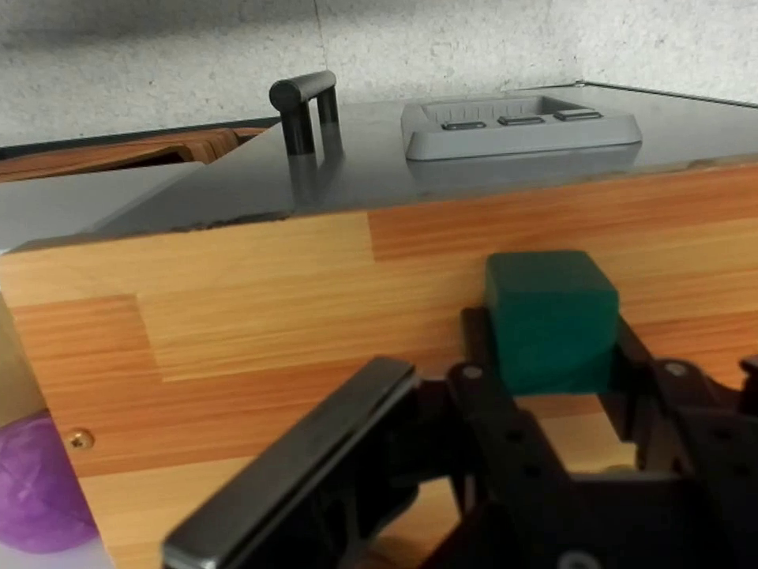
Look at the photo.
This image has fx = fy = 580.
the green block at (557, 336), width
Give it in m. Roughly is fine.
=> I'd put it at 0.03 metres.
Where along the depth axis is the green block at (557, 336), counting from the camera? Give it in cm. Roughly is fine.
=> Close to 14 centimetres.
